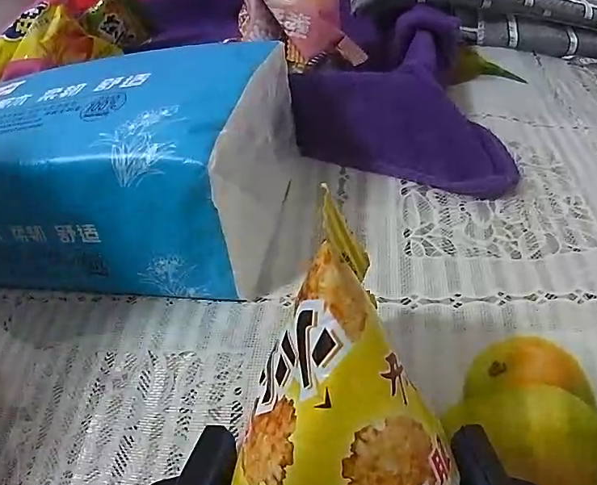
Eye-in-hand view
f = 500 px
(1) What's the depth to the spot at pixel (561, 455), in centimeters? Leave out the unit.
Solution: 10.7
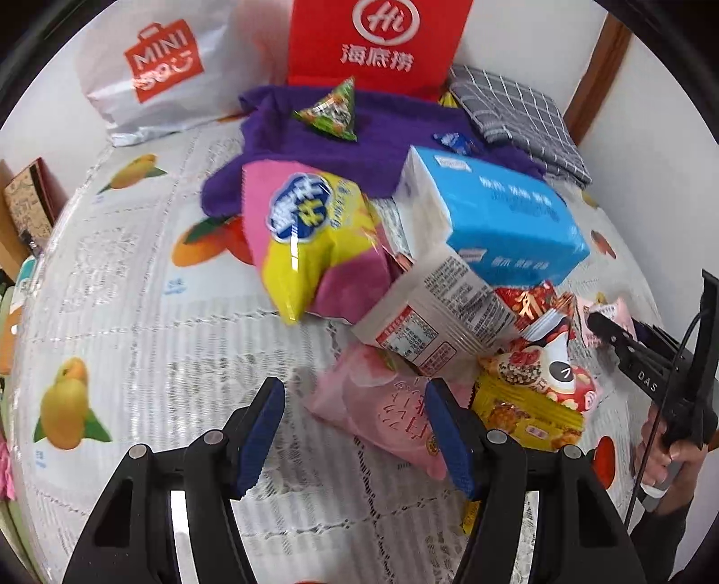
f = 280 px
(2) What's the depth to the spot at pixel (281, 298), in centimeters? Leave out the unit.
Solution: 12.7
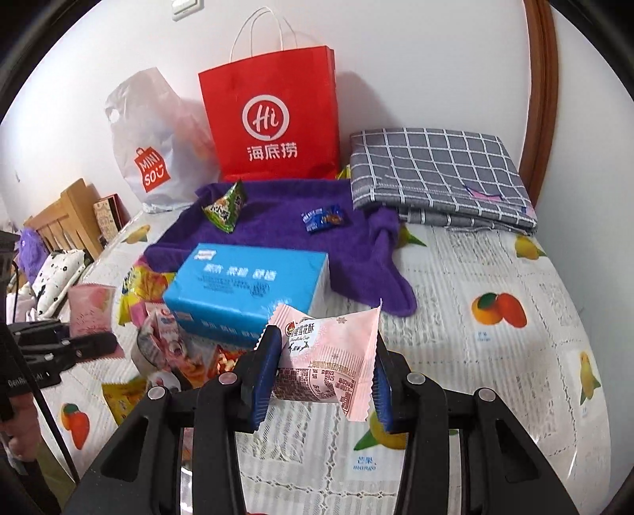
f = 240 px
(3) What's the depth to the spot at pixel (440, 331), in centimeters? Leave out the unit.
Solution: 22.1
